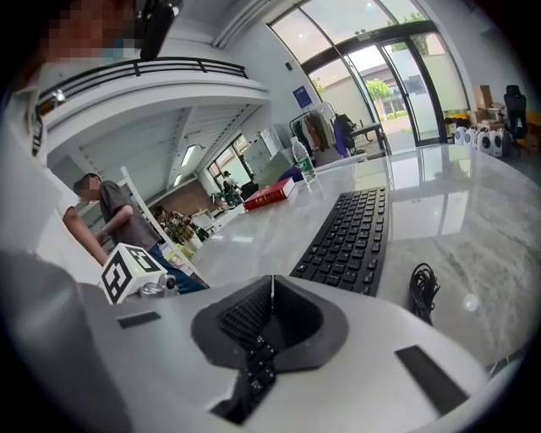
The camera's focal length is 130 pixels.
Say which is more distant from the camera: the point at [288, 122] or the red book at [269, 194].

point at [288, 122]

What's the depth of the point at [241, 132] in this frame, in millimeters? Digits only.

3542

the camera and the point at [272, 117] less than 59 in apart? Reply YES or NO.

NO

